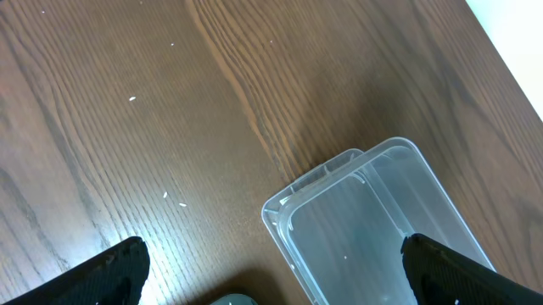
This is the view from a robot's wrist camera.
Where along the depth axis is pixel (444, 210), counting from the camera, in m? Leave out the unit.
0.239
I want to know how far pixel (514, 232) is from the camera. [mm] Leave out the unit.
352
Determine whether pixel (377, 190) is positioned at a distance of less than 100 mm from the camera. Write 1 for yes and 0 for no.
0
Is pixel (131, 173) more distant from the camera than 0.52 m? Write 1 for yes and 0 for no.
0
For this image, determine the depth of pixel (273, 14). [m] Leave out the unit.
0.349
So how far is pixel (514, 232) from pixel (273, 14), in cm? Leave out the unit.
41.8
